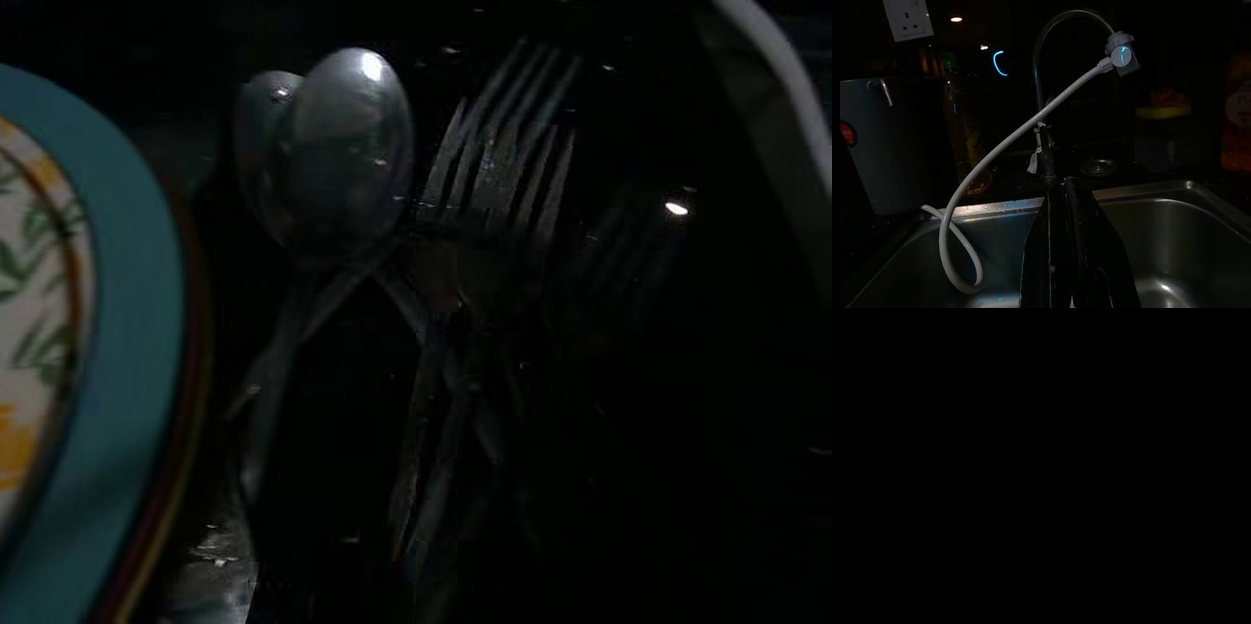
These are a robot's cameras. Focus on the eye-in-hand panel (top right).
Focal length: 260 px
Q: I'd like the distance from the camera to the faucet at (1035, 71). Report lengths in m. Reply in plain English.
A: The faucet at (1035, 71) lies at roughly 0.468 m from the camera.
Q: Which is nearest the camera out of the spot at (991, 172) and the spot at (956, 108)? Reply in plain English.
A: From the camera's viewpoint, the closer of the spot at (991, 172) and the spot at (956, 108) is the spot at (956, 108).
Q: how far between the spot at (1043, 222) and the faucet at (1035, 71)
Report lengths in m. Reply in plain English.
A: The real-world distance between the spot at (1043, 222) and the faucet at (1035, 71) is approximately 0.423 m.
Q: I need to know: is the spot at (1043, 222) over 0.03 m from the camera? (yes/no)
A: Yes.
